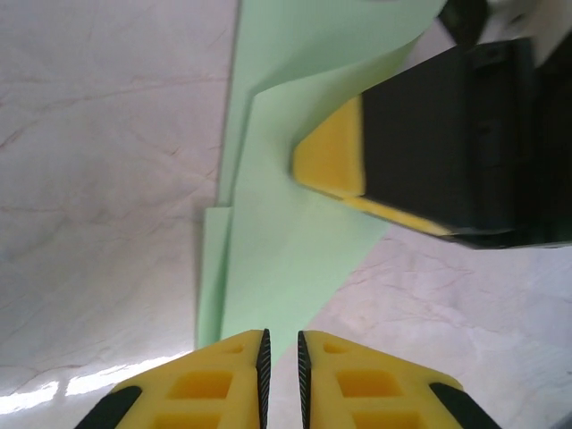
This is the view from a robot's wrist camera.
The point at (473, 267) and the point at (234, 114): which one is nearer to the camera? the point at (234, 114)
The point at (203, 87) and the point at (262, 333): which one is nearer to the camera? the point at (262, 333)
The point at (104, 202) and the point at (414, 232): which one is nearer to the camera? the point at (104, 202)
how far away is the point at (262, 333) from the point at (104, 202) 3 inches
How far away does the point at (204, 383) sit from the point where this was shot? 3 inches
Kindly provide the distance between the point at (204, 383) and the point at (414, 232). 6 inches
